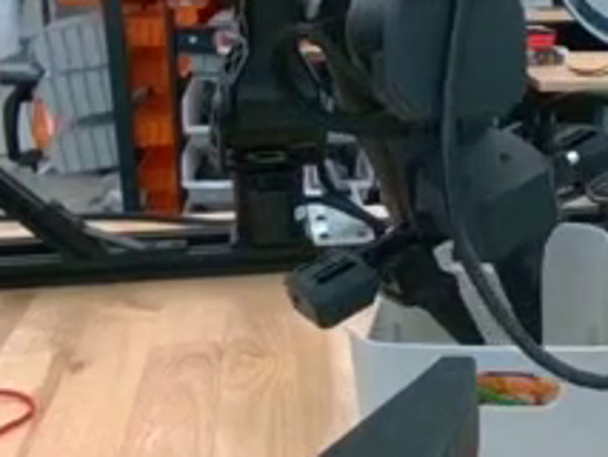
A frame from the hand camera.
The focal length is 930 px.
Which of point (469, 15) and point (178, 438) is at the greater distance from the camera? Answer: point (178, 438)
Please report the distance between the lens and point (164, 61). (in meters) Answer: 2.799 m
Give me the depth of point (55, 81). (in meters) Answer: 3.025 m
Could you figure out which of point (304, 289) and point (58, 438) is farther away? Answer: point (58, 438)
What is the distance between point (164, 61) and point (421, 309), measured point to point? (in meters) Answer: 2.416 m
